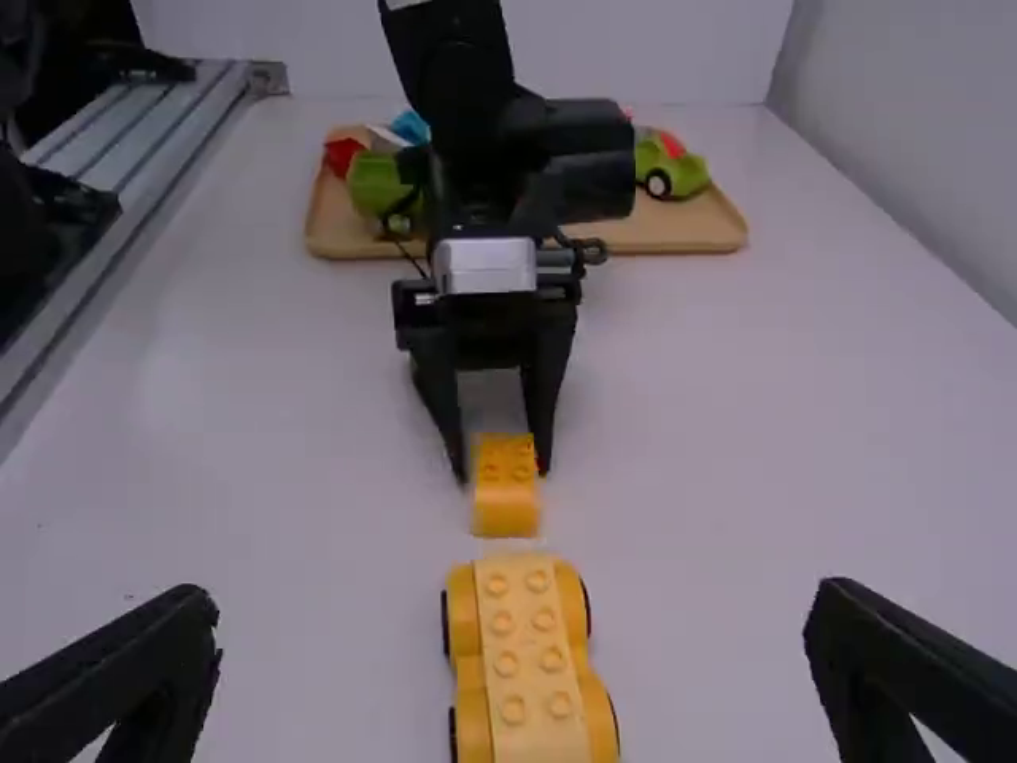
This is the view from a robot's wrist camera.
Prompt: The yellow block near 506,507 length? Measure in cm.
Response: 5.2 cm

